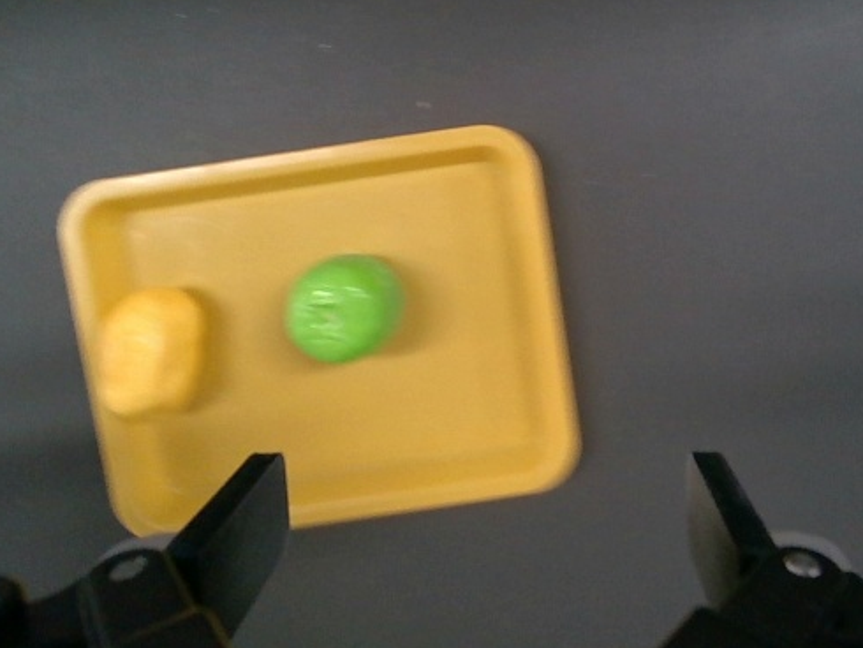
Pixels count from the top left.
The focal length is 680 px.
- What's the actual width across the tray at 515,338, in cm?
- Around 34.3 cm, I'd say.
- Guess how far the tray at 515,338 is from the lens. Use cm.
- It's 50.3 cm away.
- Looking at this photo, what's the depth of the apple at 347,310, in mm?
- It's roughly 438 mm from the lens.
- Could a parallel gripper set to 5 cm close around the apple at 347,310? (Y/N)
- N
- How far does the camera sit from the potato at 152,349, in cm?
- Around 44.6 cm.
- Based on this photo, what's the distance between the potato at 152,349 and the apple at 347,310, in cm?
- Roughly 13.4 cm.
